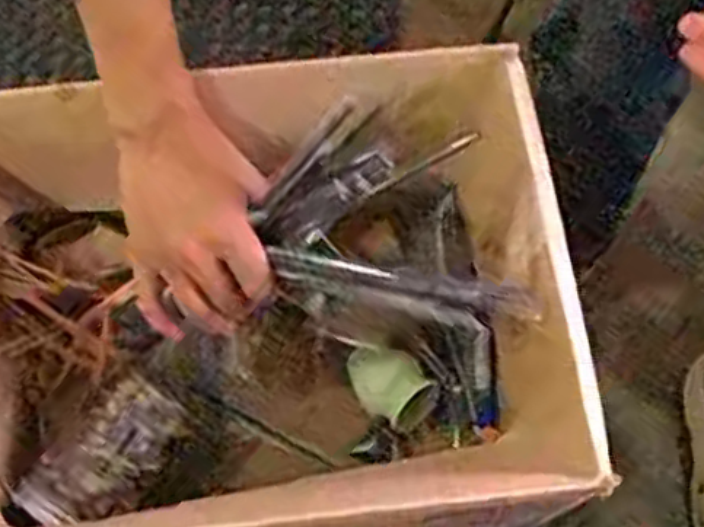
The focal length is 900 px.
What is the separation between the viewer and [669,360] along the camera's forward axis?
4.075ft

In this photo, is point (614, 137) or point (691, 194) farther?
point (691, 194)

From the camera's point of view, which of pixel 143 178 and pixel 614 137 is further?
pixel 614 137

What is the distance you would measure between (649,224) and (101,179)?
87.5 cm

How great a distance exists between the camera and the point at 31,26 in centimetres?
141.6

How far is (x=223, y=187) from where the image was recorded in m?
0.595

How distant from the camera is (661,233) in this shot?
129.9 centimetres

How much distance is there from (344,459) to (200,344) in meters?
0.164

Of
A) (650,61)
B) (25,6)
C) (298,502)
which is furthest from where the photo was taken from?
(25,6)

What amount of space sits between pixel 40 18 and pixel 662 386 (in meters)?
1.096

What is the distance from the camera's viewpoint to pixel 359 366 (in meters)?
0.725

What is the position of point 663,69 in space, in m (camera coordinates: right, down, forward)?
(0.287, -0.179, 0.859)

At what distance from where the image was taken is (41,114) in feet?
2.030

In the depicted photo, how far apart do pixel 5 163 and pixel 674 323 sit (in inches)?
37.20

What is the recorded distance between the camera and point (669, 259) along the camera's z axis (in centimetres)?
128.4

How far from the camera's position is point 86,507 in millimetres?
639

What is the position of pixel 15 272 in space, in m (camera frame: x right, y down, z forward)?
(-0.267, 0.007, 0.694)

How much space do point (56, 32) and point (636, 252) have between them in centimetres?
96.0

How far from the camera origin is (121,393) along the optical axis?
660mm

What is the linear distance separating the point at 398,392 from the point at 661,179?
757 mm

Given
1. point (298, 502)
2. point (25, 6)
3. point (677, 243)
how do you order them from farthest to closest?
point (25, 6) → point (677, 243) → point (298, 502)

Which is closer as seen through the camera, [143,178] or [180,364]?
[143,178]

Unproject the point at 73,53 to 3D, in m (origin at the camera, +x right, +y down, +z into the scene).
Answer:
(-0.449, -0.339, 1.429)
